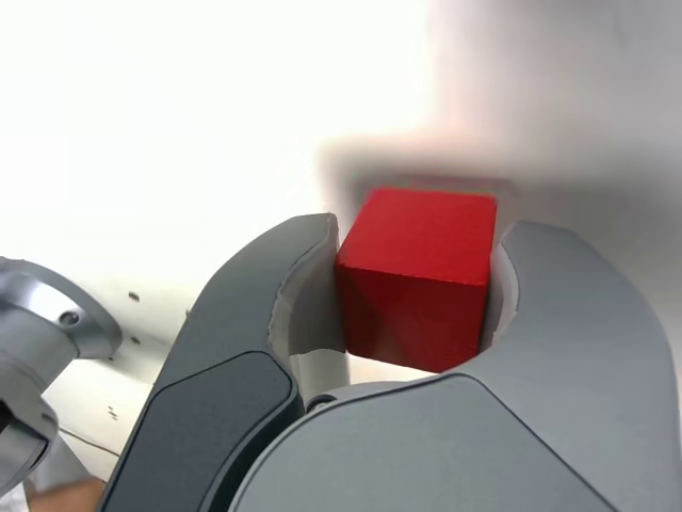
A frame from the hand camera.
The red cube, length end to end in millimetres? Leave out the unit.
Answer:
53
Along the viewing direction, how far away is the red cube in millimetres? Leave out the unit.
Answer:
100
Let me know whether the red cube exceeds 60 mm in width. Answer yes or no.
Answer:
no
